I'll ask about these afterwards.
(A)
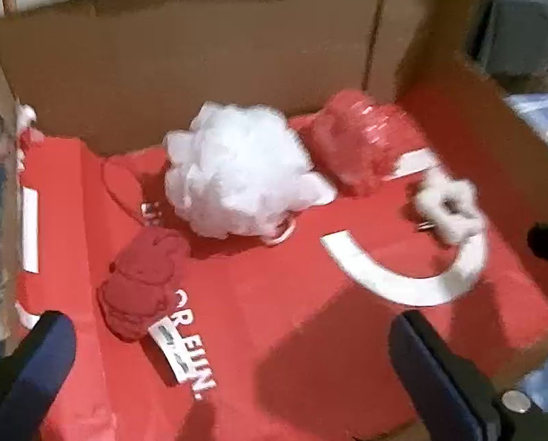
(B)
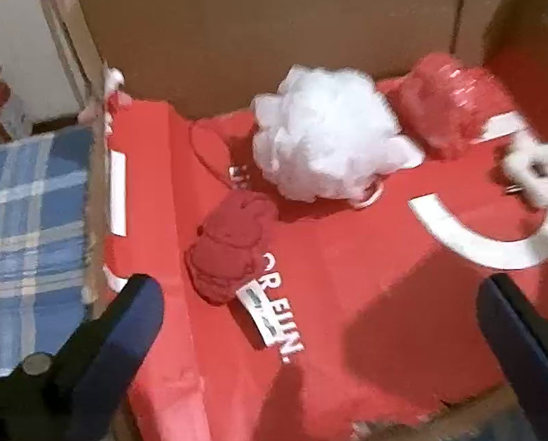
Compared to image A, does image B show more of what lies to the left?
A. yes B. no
A
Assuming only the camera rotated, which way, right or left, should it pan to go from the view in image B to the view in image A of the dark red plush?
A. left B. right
B
